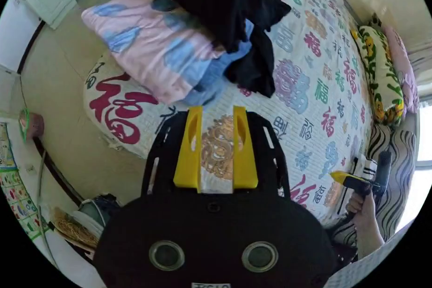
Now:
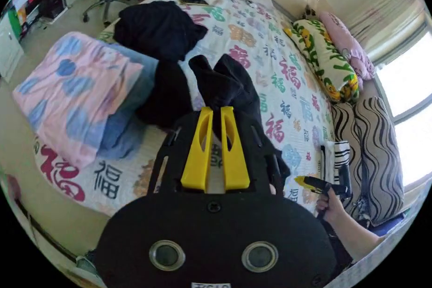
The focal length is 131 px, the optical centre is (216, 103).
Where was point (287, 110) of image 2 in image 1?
[341, 110]
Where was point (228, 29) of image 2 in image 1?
[304, 14]
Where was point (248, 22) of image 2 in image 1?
[321, 12]
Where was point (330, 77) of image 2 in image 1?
[381, 94]
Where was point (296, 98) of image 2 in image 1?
[350, 102]
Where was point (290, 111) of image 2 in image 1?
[343, 112]
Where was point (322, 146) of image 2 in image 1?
[355, 158]
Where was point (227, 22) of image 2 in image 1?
[304, 7]
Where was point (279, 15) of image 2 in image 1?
[348, 14]
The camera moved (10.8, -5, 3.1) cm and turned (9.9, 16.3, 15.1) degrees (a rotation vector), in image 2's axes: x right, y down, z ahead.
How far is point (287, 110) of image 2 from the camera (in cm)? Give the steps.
Match in image 1: (341, 110)
Lens distortion: too large to triangulate
Depth by eye ≈ 57.6 cm
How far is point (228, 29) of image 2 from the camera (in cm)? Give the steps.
Match in image 1: (304, 14)
Lens distortion: too large to triangulate
Depth by eye ≈ 63.7 cm
